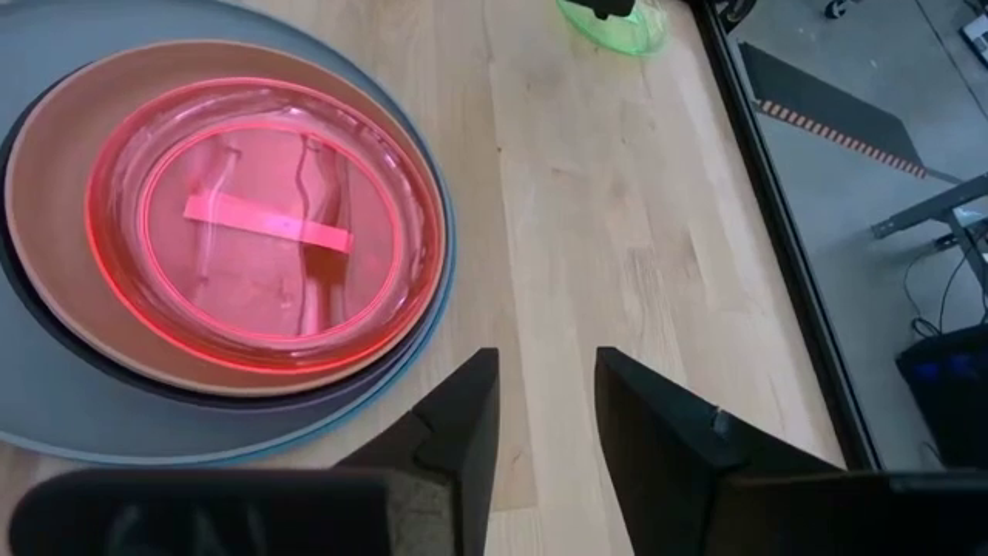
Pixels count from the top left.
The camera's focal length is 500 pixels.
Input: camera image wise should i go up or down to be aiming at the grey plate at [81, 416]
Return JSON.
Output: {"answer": "down"}
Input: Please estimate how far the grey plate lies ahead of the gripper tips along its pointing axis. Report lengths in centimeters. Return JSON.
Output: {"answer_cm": 8.0}
